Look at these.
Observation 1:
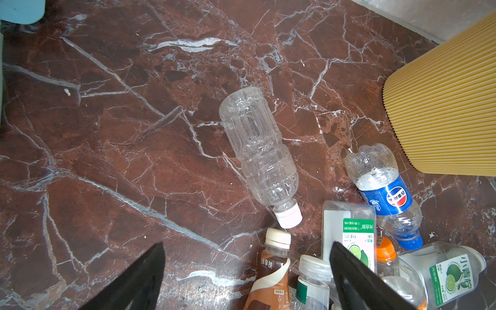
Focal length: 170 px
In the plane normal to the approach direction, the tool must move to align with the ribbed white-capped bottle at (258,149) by 16 millimeters right and 4 millimeters up.
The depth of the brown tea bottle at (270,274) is 205 millimeters.
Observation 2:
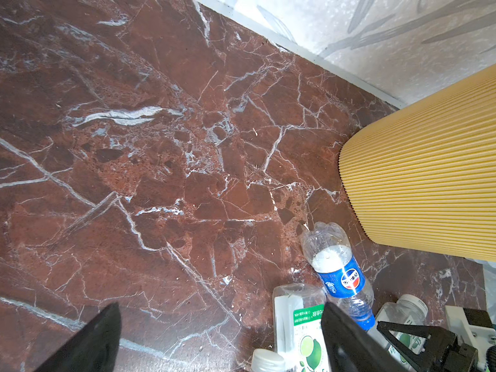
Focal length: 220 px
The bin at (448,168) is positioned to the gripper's right.
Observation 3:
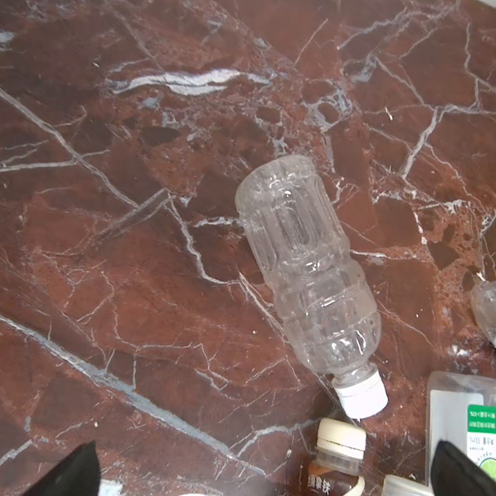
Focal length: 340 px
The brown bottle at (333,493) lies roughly 150 millimeters from the fingertips.
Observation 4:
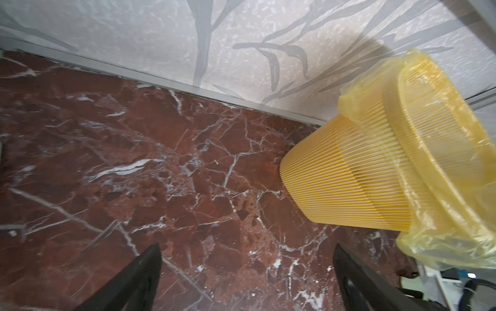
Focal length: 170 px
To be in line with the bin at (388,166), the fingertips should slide 197 millimeters right.
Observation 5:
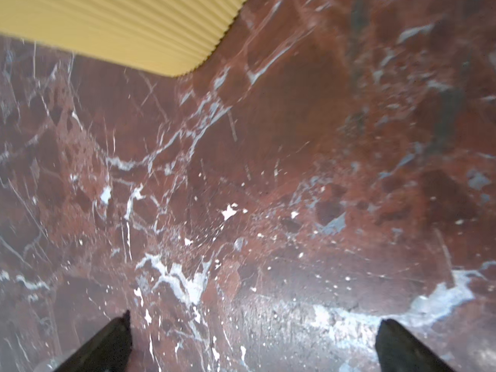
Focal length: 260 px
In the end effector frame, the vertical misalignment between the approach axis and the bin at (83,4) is 103 millimeters up.
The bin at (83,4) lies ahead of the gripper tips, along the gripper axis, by 80 millimeters.
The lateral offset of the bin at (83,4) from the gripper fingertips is 75 millimeters left.
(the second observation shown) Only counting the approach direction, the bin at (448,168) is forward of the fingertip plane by 174 millimeters.
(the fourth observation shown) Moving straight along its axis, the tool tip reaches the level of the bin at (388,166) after 142 millimeters.
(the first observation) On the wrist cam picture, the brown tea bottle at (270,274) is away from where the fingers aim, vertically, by 122 millimeters down.
